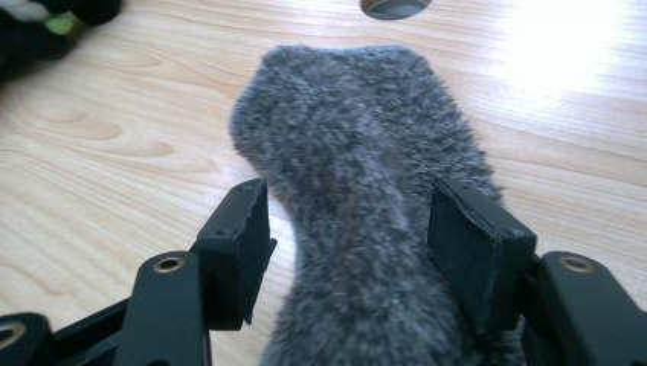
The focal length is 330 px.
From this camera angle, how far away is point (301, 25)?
23.7cm

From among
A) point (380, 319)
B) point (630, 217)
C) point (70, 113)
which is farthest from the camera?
point (70, 113)

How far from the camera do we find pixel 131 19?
29.5 cm

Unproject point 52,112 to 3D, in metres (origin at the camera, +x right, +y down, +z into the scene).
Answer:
(-0.205, -0.054, 0.250)

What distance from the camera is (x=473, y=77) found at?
0.18 meters

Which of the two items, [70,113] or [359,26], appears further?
[70,113]

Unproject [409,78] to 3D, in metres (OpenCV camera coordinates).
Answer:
(0.045, -0.053, 0.170)

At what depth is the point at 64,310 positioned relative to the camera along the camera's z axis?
163 mm

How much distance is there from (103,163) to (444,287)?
0.21m

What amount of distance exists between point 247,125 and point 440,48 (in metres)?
0.12

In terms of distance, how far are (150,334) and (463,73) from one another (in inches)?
7.42

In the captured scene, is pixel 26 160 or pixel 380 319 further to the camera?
pixel 26 160

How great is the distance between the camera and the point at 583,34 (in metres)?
0.18

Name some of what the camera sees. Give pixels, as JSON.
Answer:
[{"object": "cloth", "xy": [359, 153]}]

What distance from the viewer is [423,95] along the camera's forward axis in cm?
16.4

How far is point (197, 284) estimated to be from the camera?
6.1 cm

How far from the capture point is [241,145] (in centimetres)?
16.9

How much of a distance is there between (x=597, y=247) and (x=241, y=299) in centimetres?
13.5
